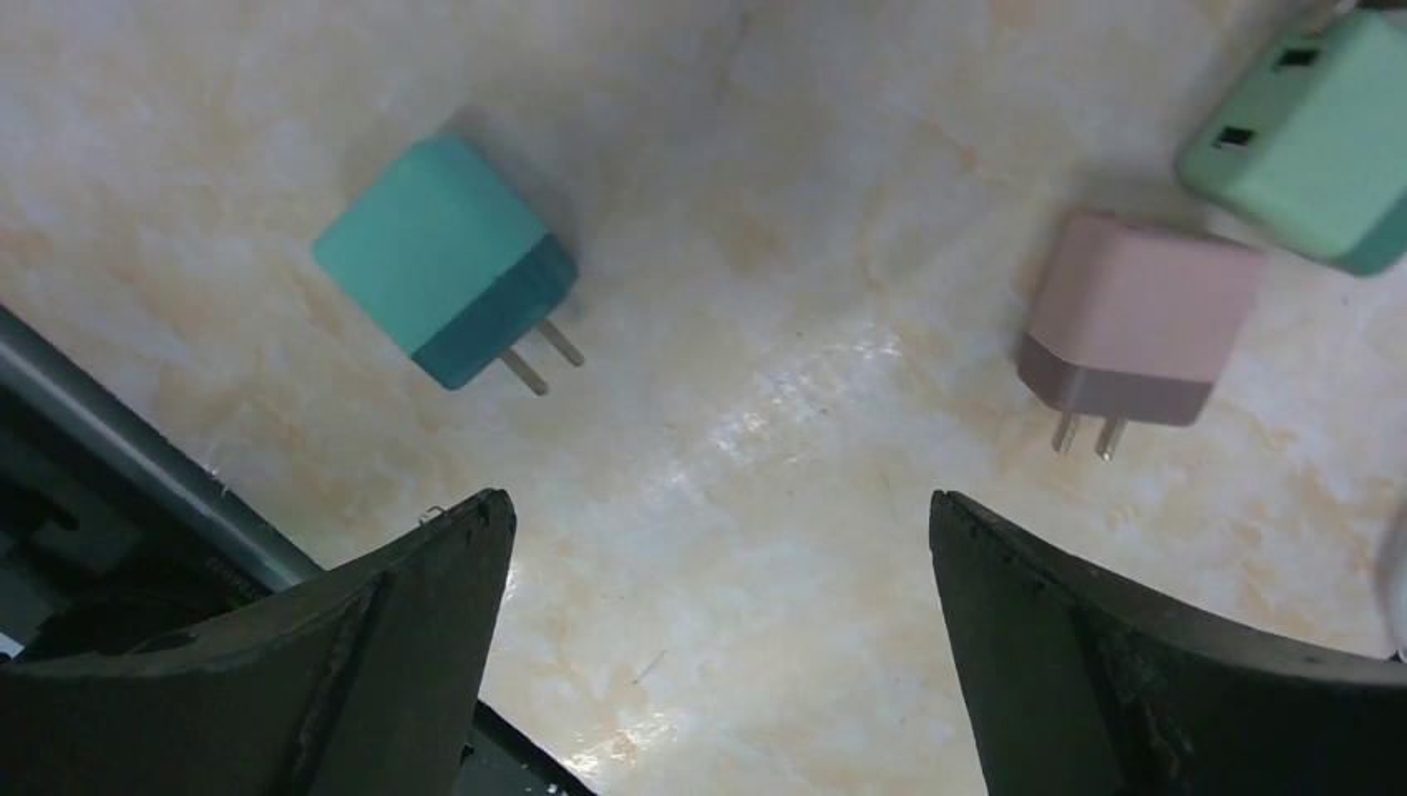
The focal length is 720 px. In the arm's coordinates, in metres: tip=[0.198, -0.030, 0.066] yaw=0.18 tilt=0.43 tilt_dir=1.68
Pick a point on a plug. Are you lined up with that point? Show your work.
Plug: pixel (1145, 297)
Where the gripper would land: (708, 378)
Gap right in the image ≈ 0.100 m
Gap up in the image ≈ 0.033 m
Image right, in the arm's axes = (cos(yaw), sin(yaw)) = (cos(0.18), sin(0.18)) = (0.984, 0.179)
Image up, in the arm's axes = (-sin(yaw), cos(yaw)) = (-0.179, 0.984)
Move = gap right · image right + gap up · image up = 0.100 · (0.984, 0.179) + 0.033 · (-0.179, 0.984) = (0.092, 0.050) m
Goal = tip + move = (0.198, -0.030) + (0.092, 0.050) = (0.290, 0.020) m
Distance to move = √(0.092² + 0.050²) = 0.105 m
Lined up (within 0.02 m)? 0.105 ≥ 0.02, so no
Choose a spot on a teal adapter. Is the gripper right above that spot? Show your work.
Teal adapter: pixel (442, 252)
Where the gripper would land: (708, 378)
Gap right in the image ≈ -0.059 m
Gap up in the image ≈ 0.043 m
Image right, in the arm's axes = (cos(yaw), sin(yaw)) = (cos(0.18), sin(0.18)) = (0.984, 0.179)
Image up, in the arm's axes = (-sin(yaw), cos(yaw)) = (-0.179, 0.984)
Move = gap right · image right + gap up · image up = -0.059 · (0.984, 0.179) + 0.043 · (-0.179, 0.984) = (-0.066, 0.032) m
Goal = tip + move = (0.198, -0.030) + (-0.066, 0.032) = (0.132, 0.002) m
Distance to move = √((-0.066)² + 0.032²) = 0.073 m
Lined up (within 0.02 m)? 0.073 ≥ 0.02, so no
